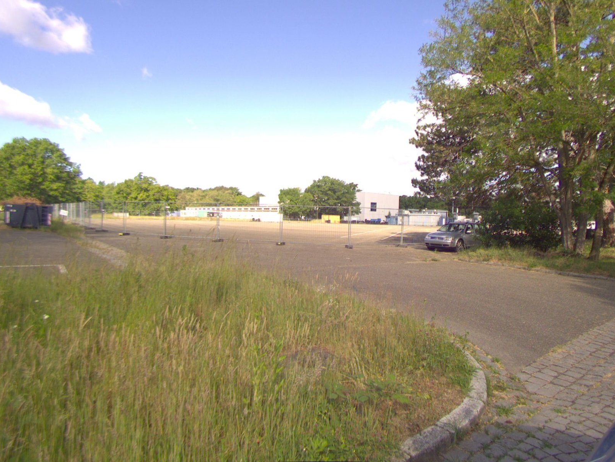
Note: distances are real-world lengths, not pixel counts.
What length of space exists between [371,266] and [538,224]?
25.7ft

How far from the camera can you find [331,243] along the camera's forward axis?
2046 centimetres

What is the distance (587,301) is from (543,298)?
777 mm

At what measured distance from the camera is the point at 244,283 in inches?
224

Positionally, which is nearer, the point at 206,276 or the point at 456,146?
the point at 206,276

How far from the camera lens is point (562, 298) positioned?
7.48 metres

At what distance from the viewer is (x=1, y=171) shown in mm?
62874

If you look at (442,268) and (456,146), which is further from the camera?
(456,146)

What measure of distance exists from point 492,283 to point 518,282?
0.87 m

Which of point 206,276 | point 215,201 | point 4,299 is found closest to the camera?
point 4,299

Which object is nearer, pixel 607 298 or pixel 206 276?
pixel 206 276

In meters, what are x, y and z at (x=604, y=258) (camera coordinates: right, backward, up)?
(11.56, -14.32, -1.05)

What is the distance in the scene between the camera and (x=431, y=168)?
2237cm

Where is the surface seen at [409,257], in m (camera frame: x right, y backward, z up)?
(4.08, -14.98, -1.02)

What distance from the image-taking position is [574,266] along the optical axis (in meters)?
11.9

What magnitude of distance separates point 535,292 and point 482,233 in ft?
30.5

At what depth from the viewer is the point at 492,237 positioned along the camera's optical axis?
15948mm

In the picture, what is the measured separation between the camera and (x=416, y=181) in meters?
23.0

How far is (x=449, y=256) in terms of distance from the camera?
15.5 metres

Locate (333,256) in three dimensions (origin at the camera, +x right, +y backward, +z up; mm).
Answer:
(976, -14282, -921)

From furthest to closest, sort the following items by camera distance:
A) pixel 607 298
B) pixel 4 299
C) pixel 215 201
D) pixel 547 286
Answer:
pixel 215 201 → pixel 547 286 → pixel 607 298 → pixel 4 299

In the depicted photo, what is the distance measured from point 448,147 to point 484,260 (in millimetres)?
10669

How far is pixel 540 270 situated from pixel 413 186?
1149cm
